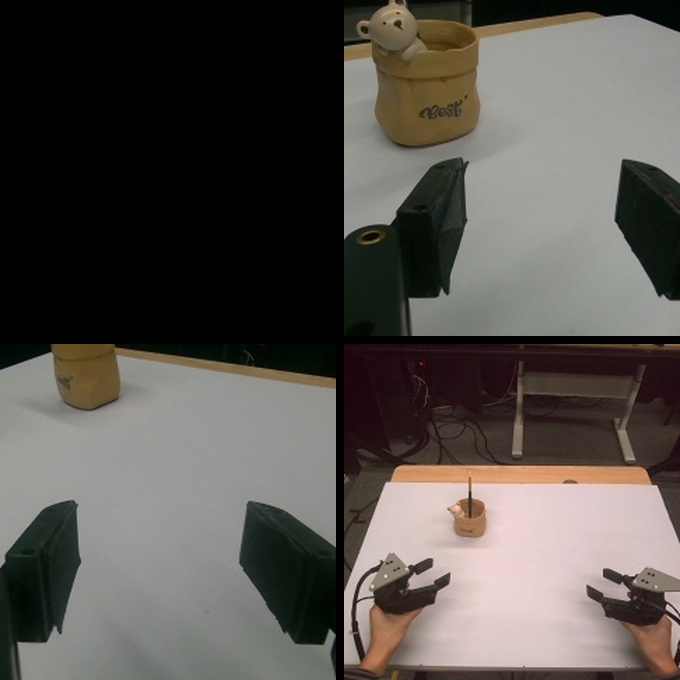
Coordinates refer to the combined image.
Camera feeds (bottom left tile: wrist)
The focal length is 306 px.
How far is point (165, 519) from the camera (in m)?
0.21
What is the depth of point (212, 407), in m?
0.34
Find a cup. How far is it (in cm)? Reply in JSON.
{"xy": [87, 377], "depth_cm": 34.3}
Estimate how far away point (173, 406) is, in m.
0.36
